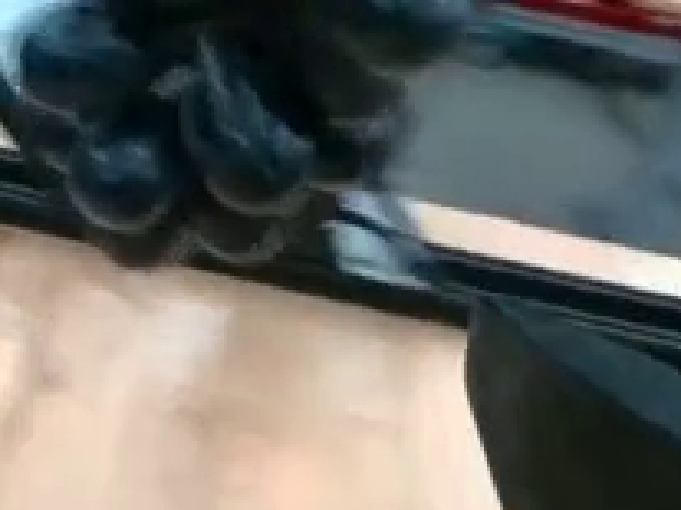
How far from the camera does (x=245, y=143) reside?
5.37 inches

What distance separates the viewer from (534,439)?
100mm

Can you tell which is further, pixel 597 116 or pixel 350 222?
pixel 597 116

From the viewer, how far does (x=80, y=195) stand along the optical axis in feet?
0.48

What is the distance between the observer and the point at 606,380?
0.299 feet

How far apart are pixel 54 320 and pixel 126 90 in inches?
17.47

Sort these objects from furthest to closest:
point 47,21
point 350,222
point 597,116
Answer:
1. point 597,116
2. point 350,222
3. point 47,21

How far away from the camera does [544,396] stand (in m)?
0.10

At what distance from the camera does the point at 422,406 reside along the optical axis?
1.965ft

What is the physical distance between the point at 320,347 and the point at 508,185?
100.98 inches

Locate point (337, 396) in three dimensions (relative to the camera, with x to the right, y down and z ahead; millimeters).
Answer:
(-5, 73, 581)

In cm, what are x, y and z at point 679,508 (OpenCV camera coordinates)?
(2.2, 1.7, 8.2)

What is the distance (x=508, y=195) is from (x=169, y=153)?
295.1 cm

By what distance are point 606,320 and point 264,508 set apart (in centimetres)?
29.8

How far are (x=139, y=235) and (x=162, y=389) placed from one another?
399 millimetres

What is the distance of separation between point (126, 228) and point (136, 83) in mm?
21

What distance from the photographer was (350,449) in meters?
0.54

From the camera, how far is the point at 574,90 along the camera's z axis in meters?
4.12

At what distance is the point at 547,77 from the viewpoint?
13.798 feet

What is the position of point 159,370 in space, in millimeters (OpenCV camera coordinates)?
(-95, 60, 553)

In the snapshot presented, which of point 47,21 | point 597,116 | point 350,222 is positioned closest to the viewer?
point 47,21

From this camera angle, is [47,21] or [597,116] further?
[597,116]
